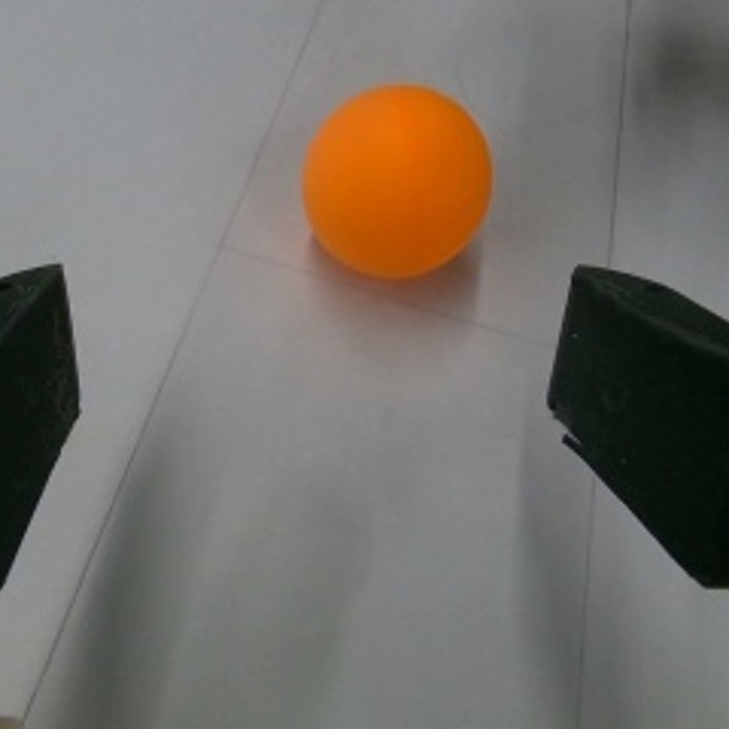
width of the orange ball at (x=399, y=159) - 1.5 inches
